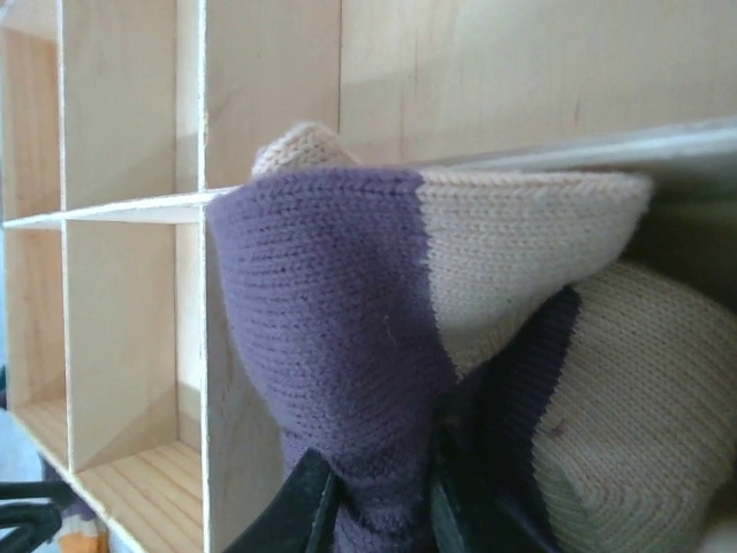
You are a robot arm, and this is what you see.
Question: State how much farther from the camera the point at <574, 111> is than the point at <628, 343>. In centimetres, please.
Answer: ~2.6 cm

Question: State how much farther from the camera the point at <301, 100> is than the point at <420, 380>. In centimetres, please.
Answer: ~5.4 cm

